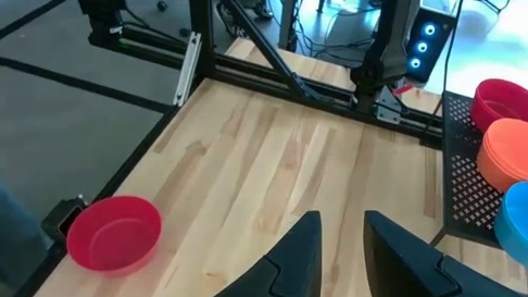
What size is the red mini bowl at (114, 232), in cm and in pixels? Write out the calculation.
Physical size ≈ 11.0 cm
Edge pixels: (75, 220), (154, 247)
Size in the image = √((154 - 75)² + (247 - 220)²) = 83 px
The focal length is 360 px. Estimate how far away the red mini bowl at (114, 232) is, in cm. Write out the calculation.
Depth = focal length · physical size / size in the image = 360 · 11.0 / 83 = 47.7 cm
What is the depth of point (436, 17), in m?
2.115
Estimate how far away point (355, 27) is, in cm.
270.0
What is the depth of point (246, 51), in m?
0.869
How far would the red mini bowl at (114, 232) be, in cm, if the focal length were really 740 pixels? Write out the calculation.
Depth = focal length · physical size / size in the image = 740 · 11.0 / 83 = 98.1 cm
